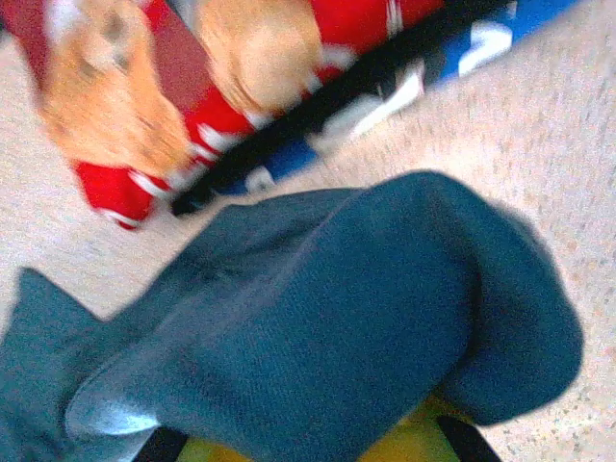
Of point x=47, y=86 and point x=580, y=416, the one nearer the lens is point x=580, y=416.
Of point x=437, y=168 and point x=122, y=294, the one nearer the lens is point x=437, y=168.
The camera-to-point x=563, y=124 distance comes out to 8.5 inches.
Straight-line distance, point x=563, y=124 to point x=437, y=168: 2.9 inches.
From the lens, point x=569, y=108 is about 8.5 inches away.
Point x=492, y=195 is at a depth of 9.0 inches.
